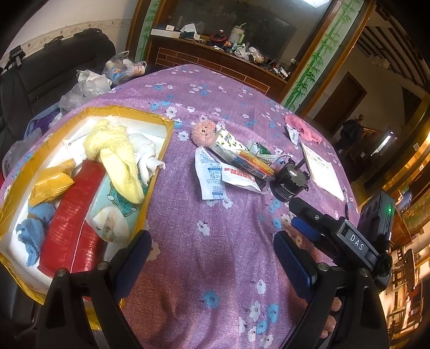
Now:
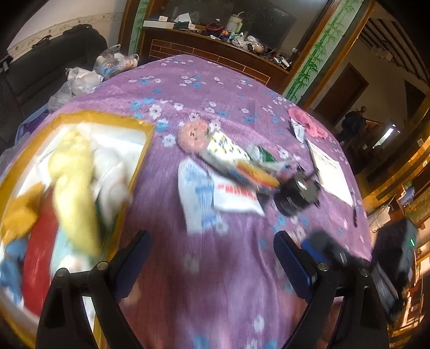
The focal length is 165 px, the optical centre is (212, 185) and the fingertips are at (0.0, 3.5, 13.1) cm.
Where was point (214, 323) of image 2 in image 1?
[222, 282]
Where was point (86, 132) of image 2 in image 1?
[114, 123]
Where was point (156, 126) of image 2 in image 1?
[174, 123]
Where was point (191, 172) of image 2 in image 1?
[204, 157]
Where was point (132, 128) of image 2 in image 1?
[155, 123]
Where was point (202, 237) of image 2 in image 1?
[212, 208]
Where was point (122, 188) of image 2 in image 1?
[156, 159]
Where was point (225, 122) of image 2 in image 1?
[229, 123]
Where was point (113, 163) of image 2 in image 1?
[148, 143]
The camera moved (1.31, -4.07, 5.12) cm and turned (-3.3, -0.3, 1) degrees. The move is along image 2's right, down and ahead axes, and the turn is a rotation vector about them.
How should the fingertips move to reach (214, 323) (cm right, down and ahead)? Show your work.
Match in image 1: (222, 282)
Lens distortion: too large to triangulate
Depth ≈ 13.0 cm
Right of the camera ≈ 0.2 cm
Down from the camera ≈ 14.6 cm
From the fingertips = (right, down, depth) - fingertips = (0.2, 14.6, 13.0) - (0.0, 3.5, 13.1) = (0.2, 11.1, -0.1) cm
Would closing now pinch that exact spot? no
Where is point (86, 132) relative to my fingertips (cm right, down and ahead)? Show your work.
Match in image 1: (114, 123)
Lens distortion: too large to triangulate
Depth ≈ 19.4 cm
Right of the camera ≈ -19.6 cm
Down from the camera ≈ -8.3 cm
From the fingertips = (right, down, depth) - fingertips = (-19.6, -8.3, 19.4) - (0.0, 3.5, 13.1) = (-19.6, -11.8, 6.3) cm
Would closing now pinch that exact spot? no
